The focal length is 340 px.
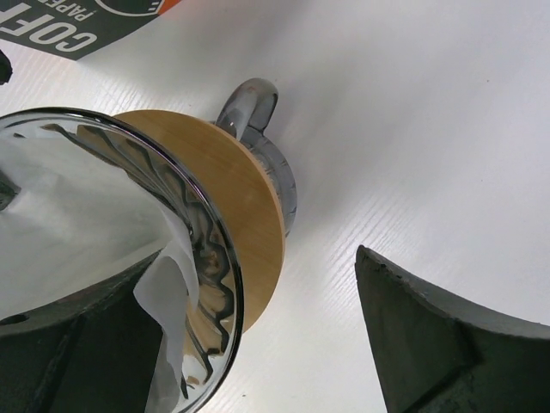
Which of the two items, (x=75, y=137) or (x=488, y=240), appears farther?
(x=488, y=240)

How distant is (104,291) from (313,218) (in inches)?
7.04

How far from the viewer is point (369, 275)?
131mm

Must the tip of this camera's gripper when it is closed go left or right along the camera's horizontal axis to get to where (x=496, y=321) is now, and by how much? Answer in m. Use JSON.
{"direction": "right", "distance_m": 0.052}

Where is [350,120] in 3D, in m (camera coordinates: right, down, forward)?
(0.054, -0.064, 0.239)

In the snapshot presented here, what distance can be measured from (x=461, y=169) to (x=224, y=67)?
18.4 centimetres

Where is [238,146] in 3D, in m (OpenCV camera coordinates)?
(-0.016, -0.027, 0.145)

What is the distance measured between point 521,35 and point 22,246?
297 mm

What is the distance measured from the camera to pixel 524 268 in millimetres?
241

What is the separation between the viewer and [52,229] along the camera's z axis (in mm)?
118

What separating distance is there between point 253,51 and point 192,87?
52mm

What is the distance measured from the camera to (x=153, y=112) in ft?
0.483

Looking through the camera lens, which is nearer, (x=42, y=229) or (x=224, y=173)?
(x=42, y=229)

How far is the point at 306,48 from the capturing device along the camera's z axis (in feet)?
0.771

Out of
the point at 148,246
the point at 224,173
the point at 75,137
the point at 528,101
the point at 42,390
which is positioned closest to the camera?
the point at 42,390

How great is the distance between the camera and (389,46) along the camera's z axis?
228 millimetres

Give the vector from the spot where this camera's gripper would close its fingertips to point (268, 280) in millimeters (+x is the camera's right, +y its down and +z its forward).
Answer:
(1, 12, 4)

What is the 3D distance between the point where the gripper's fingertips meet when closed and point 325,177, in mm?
116

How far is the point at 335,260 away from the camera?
25.7cm

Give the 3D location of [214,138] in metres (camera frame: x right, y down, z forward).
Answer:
(-0.026, -0.030, 0.145)

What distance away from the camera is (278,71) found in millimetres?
240

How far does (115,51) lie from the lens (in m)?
0.251

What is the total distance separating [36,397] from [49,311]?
0.072ft

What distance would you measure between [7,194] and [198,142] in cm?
7.0

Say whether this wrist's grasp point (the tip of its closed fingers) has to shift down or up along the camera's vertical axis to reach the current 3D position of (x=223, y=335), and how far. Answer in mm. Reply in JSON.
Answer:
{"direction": "down", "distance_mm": 22}

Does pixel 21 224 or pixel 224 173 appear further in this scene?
pixel 224 173

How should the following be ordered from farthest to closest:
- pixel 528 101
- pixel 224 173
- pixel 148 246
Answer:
pixel 528 101 > pixel 224 173 > pixel 148 246
